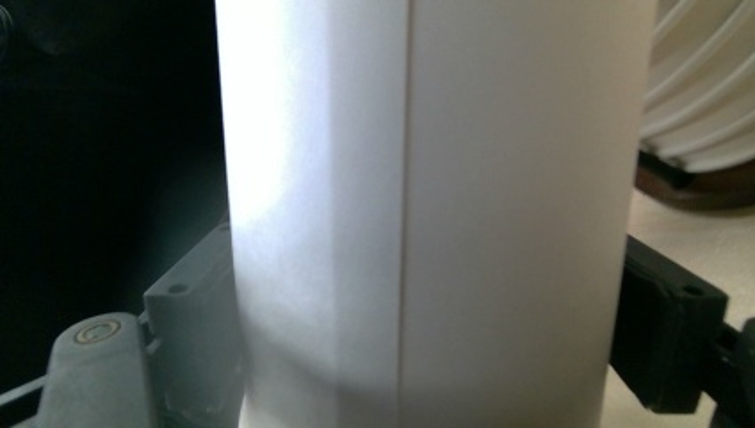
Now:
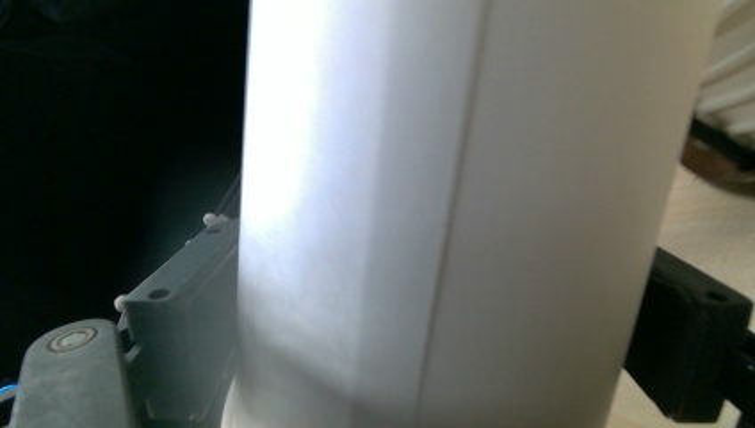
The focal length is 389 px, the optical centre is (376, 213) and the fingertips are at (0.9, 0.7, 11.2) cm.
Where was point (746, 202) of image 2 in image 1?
[684, 216]
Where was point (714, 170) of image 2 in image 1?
[654, 188]
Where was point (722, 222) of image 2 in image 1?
[665, 234]
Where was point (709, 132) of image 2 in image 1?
[644, 156]
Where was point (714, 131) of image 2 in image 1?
[648, 155]
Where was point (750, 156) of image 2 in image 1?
[680, 175]
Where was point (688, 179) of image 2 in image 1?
[638, 195]
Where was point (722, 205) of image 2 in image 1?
[665, 219]
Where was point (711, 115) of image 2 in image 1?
[643, 141]
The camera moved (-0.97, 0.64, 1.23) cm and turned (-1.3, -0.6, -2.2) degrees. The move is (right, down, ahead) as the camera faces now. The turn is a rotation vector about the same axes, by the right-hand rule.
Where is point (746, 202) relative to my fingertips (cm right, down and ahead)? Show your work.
In image 1: (684, 216)
Lens distortion: small
With the camera's turn undone = (684, 216) rotated by (1.3, 0.6, 2.2) degrees = (690, 219)
Parallax in x = 690 − 746 = -56 px
Pixels from centre = 690 − 376 = 314 px
Depth = (focal length × move right − pixels from centre × move ahead) ÷ parallax = (389 × (-0.97) − 314 × 1.23) ÷ (-56) = (-377.33 − 386.22) ÷ (-56) = -763.55 ÷ (-56) = 13.6 cm
Right of the camera ≈ 13.1 cm
Down from the camera ≈ -0.4 cm
Offset = (right, down, depth) − fingertips = (13.1, -0.4, 13.6) − (0.9, 0.7, 11.2) = (12.2, -1.1, 2.4) cm
If I closed now, would that point be between the fingertips? no
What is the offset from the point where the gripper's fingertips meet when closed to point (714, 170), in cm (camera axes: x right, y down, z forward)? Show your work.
In image 1: (654, 188)
Lens distortion: small
With the camera's turn undone = (654, 188) rotated by (1.3, 0.6, 2.2) degrees = (662, 190)
Parallax in x = 662 − 714 = -52 px
Pixels from centre = 662 − 376 = 286 px
Depth = (focal length × move right − pixels from centre × move ahead) ÷ parallax = (389 × (-0.97) − 286 × 1.23) ÷ (-52) = (-377.33 − 351.78) ÷ (-52) = -729.11 ÷ (-52) = 14.0 cm
Right of the camera = (x − centre x) × depth ÷ focal length = (714 − 376) × 14.0 ÷ 389 = 12.2 cm
Down from the camera = (y − centre y) × depth ÷ focal length = (170 − 213) × 14.0 ÷ 389 = -1.5 cm
Offset = (right, down, depth) − fingertips = (12.2, -1.5, 14.0) − (0.9, 0.7, 11.2) = (11.3, -2.2, 2.8) cm
If I closed now, would that point be between the fingertips? no
